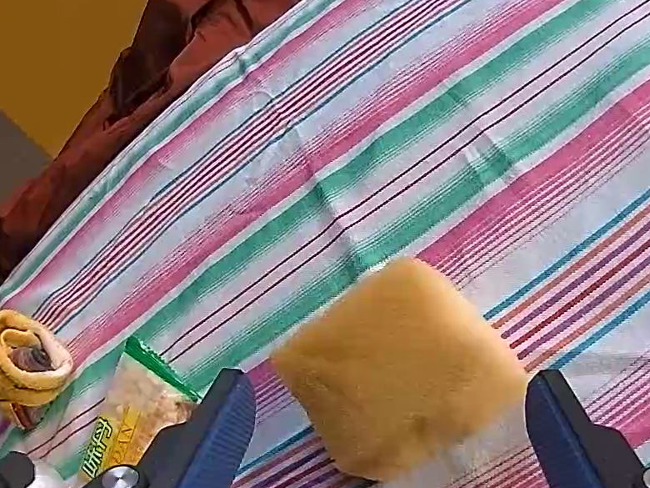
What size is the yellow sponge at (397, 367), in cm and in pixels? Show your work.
Actual size ≈ 6.0 cm
Opposite edges: (348, 291), (447, 444)
Size in pixels = sqrt((447 - 348)^2 + (444 - 291)^2) = 182 px
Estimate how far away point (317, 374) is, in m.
0.164
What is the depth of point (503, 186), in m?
0.202
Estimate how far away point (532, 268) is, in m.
0.184
